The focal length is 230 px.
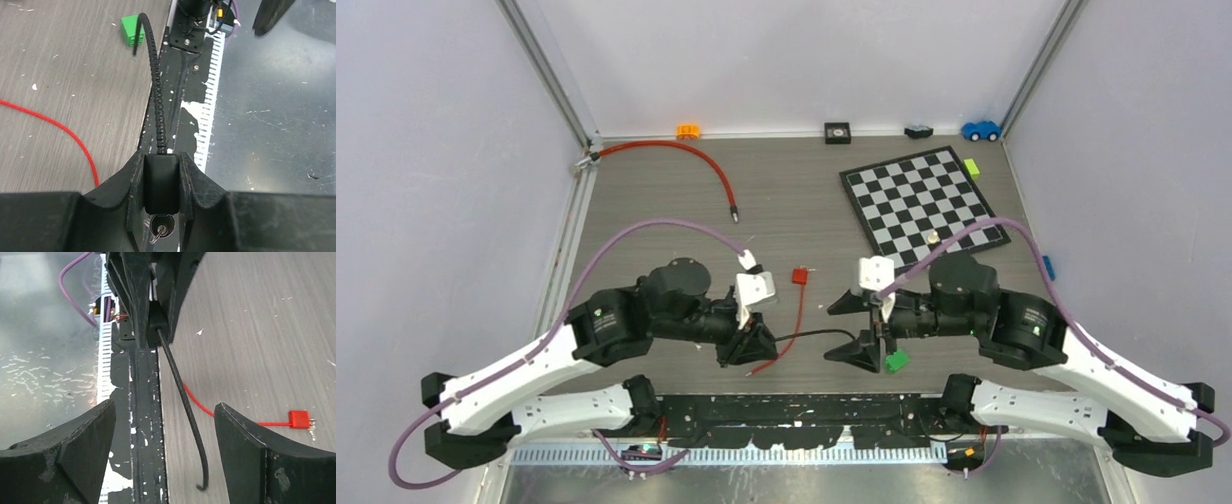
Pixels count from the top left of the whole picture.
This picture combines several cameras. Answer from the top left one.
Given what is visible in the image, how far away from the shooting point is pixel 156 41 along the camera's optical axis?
1.466 ft

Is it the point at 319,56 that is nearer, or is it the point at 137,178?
the point at 137,178

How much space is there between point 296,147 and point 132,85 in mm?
366

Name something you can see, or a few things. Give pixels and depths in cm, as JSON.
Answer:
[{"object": "small silver key", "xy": [160, 227], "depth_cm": 12.0}]

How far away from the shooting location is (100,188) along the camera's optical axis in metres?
0.084

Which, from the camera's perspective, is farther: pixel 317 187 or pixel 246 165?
pixel 317 187

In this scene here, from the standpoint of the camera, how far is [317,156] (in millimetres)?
493

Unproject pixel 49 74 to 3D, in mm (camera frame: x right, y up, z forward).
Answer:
(-204, 88, 384)

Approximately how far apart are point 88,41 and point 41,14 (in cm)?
9.3

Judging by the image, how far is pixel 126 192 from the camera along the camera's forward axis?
0.079 m

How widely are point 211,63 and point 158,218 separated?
40.3cm

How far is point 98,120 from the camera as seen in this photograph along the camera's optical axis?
392 millimetres

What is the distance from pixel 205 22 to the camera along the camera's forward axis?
0.476m

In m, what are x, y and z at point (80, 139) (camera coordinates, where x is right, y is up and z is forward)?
(-0.147, -0.023, 0.379)

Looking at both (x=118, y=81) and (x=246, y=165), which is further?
(x=246, y=165)

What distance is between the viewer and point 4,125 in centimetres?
35.3

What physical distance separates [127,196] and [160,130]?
5.6cm

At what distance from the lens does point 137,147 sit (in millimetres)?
402
